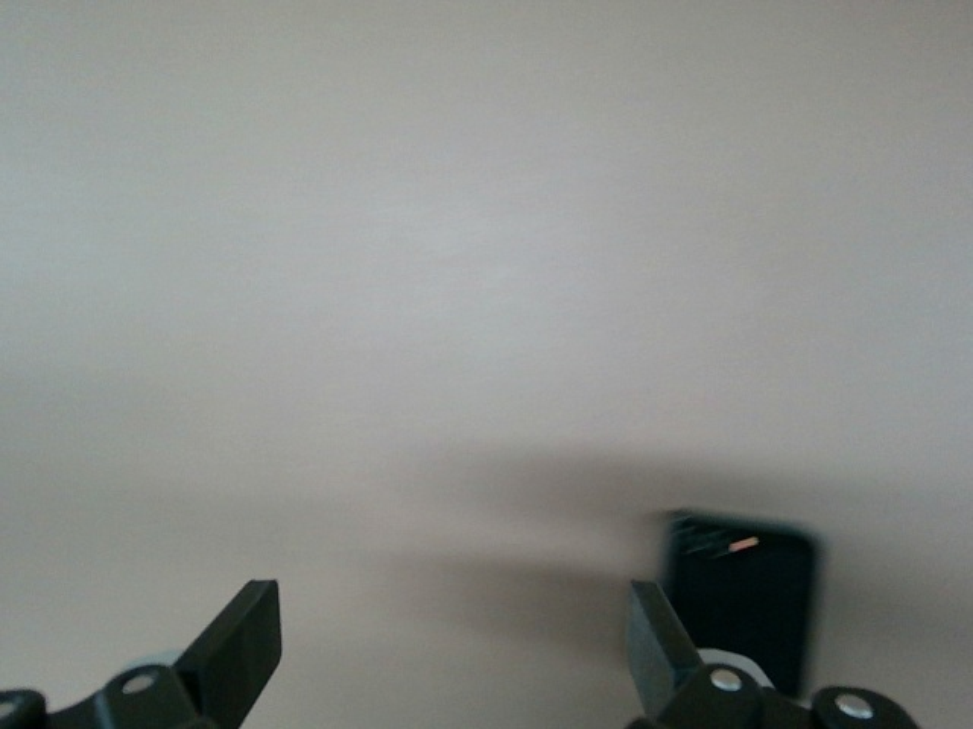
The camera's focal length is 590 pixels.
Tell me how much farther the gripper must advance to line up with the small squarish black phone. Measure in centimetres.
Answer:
about 9.5 centimetres
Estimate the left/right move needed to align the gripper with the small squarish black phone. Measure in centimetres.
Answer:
right 12.0 centimetres
